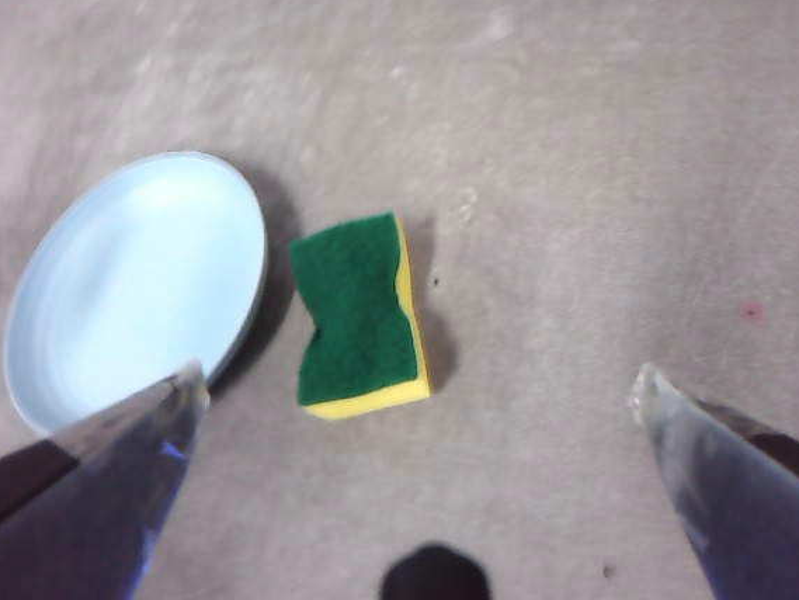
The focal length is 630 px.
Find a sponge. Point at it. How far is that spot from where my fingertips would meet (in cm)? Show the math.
Where the fingertips would meet: at (424, 383), depth ≈ 13.4 cm
Sponge: at (360, 312), depth ≈ 33.0 cm
Forward = object depth - fingertip depth = 33.0 - 13.4 = 19.6 cm
Right of the fingertips ≈ -3.4 cm
Down from the fingertips ≈ 0.1 cm
Total distance = √(forward² + right² + down²) = √(19.6² + (-3.4)² + 0.1²) = 19.9 cm
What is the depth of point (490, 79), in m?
0.407
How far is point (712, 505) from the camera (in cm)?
10.6
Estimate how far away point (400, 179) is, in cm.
40.0
